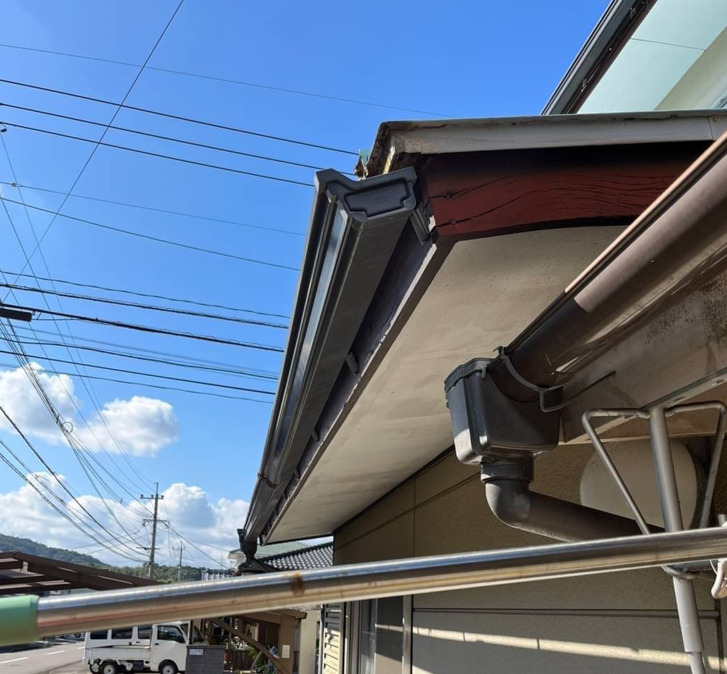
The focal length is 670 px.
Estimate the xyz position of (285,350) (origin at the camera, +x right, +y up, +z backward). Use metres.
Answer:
(-0.30, -0.05, -2.60)

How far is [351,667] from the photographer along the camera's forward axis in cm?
792

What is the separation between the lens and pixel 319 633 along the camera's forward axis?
41.7 feet

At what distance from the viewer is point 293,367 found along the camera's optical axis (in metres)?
2.65

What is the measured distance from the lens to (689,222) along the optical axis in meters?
1.01

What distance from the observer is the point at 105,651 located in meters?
23.0

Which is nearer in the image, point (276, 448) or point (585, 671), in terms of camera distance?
point (585, 671)

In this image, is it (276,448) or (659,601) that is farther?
(276,448)

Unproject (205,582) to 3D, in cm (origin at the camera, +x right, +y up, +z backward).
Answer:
(-18, -28, -76)

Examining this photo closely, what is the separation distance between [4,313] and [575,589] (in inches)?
265

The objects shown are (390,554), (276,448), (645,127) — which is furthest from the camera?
(390,554)

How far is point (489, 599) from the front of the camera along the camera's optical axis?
3.69 meters

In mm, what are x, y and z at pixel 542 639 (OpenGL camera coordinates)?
(796, -1347, -2990)

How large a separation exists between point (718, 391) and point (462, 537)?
8.58 ft

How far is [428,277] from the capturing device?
1654 mm

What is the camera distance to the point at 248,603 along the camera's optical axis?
29.3 inches

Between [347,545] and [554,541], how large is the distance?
657 cm

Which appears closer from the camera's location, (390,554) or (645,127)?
(645,127)

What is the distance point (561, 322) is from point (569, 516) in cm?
55

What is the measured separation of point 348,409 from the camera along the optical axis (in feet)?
9.03

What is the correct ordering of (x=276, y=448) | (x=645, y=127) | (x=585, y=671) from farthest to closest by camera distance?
(x=276, y=448)
(x=585, y=671)
(x=645, y=127)

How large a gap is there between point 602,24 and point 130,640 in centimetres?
2486

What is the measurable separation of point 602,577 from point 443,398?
980 millimetres
